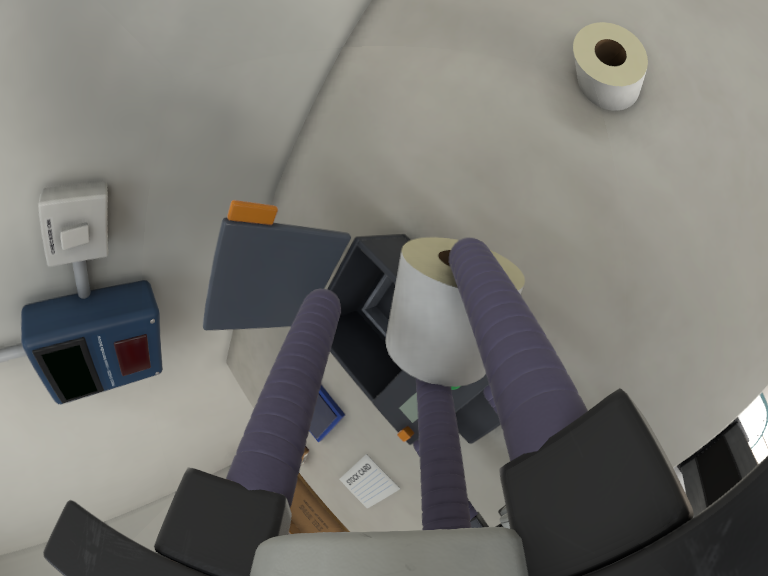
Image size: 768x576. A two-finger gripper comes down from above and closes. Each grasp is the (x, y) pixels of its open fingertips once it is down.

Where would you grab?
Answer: [[563, 61], [655, 84]]

